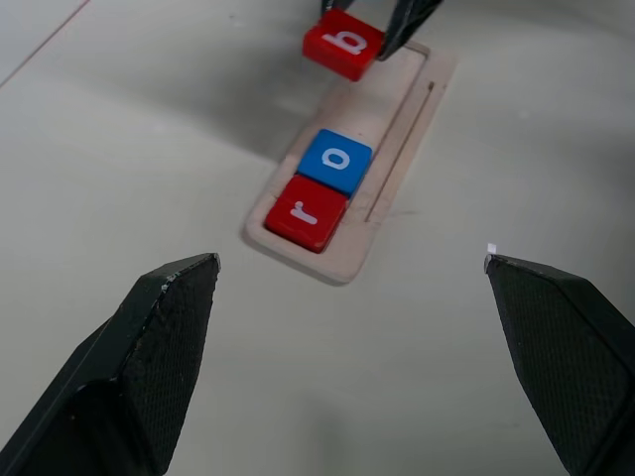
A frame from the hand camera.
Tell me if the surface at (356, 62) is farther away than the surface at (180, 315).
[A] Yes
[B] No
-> A
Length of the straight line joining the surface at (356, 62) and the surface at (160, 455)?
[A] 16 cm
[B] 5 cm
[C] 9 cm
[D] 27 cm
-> A
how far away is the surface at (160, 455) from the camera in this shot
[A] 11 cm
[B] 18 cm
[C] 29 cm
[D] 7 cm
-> D
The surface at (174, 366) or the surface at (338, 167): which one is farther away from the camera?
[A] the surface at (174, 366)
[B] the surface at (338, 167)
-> B
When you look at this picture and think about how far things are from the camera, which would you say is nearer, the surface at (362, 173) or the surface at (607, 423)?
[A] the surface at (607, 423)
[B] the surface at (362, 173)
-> A
